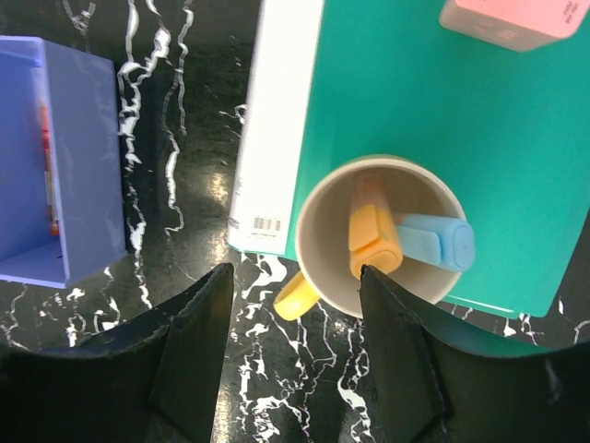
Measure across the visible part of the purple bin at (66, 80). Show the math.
True span ≈ 16.4 cm
Edge pixels: (63, 47), (63, 287)
Span in the image = 287 - 47 = 240 px
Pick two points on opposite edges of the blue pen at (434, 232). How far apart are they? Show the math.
True span ≈ 2.2 cm
Edge pixels: (431, 264), (437, 216)
Span in the image = √((437 - 431)² + (264 - 216)²) = 48 px
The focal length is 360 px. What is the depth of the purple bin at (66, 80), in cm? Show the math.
Depth = focal length × true span / span in the image = 360 × 16.4 / 240 = 24.6 cm
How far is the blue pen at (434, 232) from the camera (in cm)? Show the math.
Depth = focal length × true span / span in the image = 360 × 2.2 / 48 = 16.5 cm
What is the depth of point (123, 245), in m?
0.328
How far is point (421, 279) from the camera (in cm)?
18.5
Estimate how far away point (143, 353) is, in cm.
6.5
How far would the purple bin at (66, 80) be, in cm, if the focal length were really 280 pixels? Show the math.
Depth = focal length × true span / span in the image = 280 × 16.4 / 240 = 19.1 cm
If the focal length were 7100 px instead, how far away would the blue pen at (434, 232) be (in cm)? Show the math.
Depth = focal length × true span / span in the image = 7100 × 2.2 / 48 = 325.4 cm
